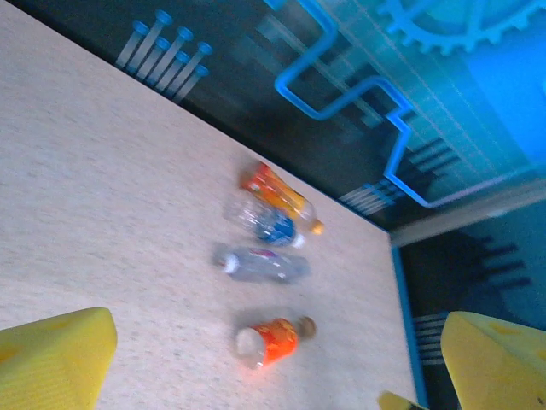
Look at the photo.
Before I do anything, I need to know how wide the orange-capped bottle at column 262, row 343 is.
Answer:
0.055m or so.
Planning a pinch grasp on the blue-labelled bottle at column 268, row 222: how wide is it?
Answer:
My estimate is 0.063m.
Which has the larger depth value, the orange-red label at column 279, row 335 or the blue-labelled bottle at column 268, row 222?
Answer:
I'd go with the blue-labelled bottle.
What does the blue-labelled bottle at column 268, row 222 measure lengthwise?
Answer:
Roughly 0.164m.
